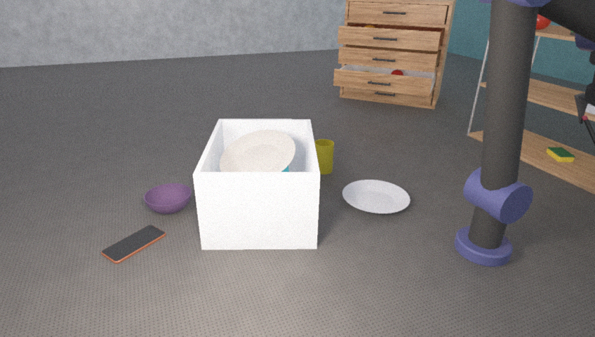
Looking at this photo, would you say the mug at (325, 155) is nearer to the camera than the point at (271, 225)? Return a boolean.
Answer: false
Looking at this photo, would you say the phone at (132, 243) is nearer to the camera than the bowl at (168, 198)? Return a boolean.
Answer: true
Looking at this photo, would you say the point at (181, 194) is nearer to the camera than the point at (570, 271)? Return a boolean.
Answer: false
